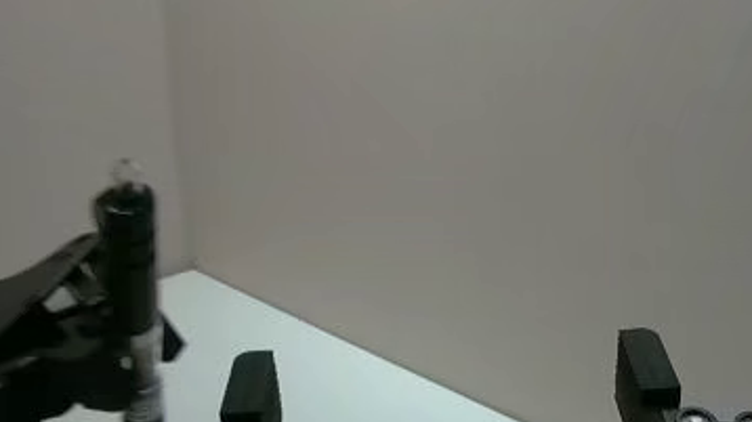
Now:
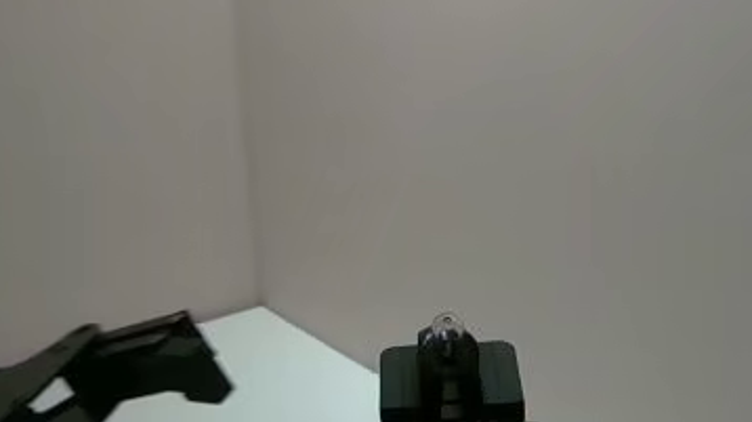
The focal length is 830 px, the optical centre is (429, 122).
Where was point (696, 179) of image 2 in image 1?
[632, 111]
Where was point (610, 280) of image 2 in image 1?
[550, 213]
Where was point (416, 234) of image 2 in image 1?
[355, 182]
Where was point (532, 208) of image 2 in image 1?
[472, 150]
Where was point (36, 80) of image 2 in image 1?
out of view
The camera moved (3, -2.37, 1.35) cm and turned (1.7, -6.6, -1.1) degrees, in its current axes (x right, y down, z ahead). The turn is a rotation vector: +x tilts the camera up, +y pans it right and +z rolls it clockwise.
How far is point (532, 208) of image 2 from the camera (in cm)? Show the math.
In image 1: (472, 150)
Lens distortion: small
Corrected for the turn = (472, 150) rotated by (-1.7, 6.6, 1.1) degrees = (568, 177)
Disparity in x = 568 - 532 = 36 px
Pixels from centre = 568 - 429 = 139 px
Depth = (focal length · move right - pixels from centre · move ahead) / disparity = (830 · 3 - 139 · 1.35) / 36 = (2490 - 187.65) / 36 = 2302.35 / 36 = 64.0 cm
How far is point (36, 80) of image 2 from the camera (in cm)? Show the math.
In image 1: out of view, so can't triangulate
Estimated depth ≈ 82.7 cm
